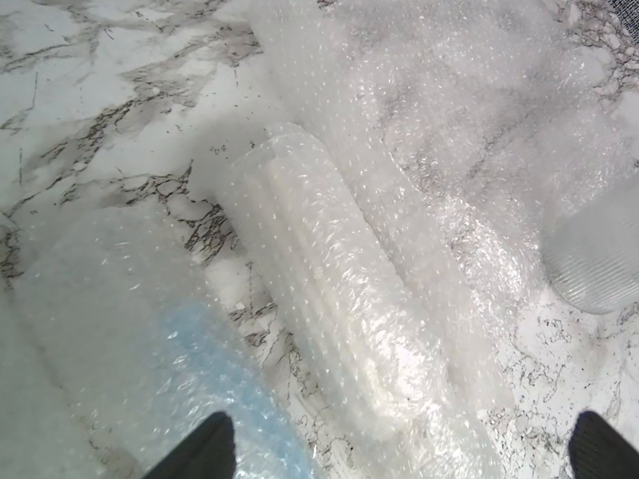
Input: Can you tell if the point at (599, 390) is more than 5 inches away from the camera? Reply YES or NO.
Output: YES.
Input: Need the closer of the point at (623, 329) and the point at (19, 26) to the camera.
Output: The point at (19, 26) is closer.
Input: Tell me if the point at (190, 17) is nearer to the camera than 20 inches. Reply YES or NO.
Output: YES.
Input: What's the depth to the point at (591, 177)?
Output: Roughly 14.4 inches from the viewpoint.
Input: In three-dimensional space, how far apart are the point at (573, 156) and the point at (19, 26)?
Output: Looks like 18.2 inches.
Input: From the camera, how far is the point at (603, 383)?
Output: I'd estimate 12.3 inches.
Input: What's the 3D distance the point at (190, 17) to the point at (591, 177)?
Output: It's about 15.7 inches.
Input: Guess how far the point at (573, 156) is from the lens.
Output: I'd say 14.5 inches.
